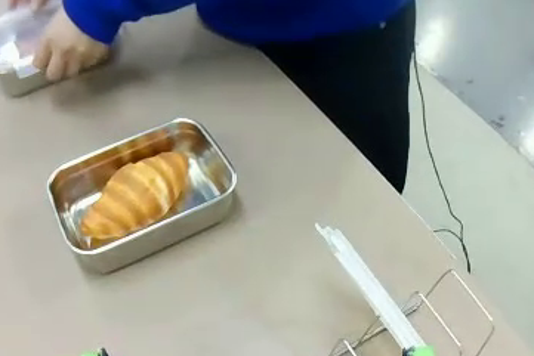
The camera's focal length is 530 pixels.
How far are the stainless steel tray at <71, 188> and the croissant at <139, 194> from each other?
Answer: 8.4 centimetres
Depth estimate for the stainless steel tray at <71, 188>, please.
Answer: 58.0 centimetres
